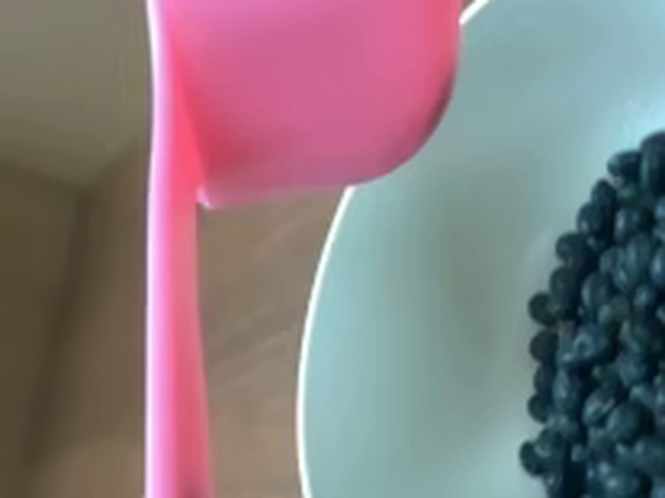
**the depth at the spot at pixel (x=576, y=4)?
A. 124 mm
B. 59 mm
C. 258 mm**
C.

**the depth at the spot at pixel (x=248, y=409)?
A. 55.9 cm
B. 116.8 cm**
A.

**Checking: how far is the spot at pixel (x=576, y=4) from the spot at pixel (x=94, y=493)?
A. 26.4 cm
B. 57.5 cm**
B.

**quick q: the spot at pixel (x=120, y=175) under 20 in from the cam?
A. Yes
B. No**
B.

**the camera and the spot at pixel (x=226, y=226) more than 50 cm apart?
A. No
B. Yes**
B.

